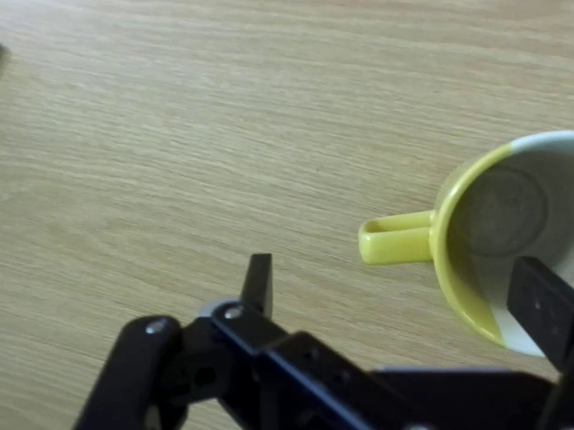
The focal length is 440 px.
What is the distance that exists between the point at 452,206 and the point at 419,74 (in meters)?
0.119

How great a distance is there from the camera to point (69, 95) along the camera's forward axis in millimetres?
314

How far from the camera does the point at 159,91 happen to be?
0.302 m

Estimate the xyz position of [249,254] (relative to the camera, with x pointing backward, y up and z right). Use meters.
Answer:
(-0.311, -0.028, -0.026)

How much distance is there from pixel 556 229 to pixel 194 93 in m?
0.246

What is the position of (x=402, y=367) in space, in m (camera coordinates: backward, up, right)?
(-0.304, -0.108, 0.081)

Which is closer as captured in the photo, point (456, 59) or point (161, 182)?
point (456, 59)

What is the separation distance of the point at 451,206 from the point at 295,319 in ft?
0.534

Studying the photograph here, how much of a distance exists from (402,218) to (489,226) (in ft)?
0.196

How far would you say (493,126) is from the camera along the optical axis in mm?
267

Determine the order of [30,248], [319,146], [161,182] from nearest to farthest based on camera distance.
[319,146] < [161,182] < [30,248]

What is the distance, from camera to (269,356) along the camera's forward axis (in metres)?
0.091

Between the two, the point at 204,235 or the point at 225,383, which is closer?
the point at 225,383

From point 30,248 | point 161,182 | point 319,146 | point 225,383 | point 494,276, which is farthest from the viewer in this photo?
point 30,248

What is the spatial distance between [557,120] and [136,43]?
0.274 metres

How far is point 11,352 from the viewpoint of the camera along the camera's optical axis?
1.195ft

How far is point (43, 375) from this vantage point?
36.2 centimetres

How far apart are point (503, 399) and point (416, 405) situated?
22 millimetres

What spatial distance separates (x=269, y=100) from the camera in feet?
0.950

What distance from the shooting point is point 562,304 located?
123 mm

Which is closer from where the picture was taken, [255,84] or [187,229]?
[255,84]

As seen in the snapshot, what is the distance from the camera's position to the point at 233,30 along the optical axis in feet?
0.937

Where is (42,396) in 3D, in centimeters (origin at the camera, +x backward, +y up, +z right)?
(-36.6, -14.7, -19.6)
